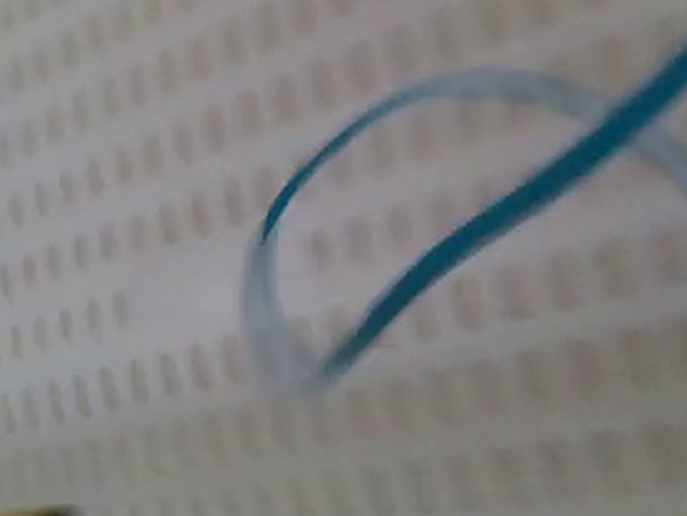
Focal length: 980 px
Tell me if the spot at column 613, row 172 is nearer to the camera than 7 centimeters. No
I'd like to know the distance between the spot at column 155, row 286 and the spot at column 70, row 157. From the spot at column 155, row 286 to the spot at column 70, row 157 it is 37 millimeters.
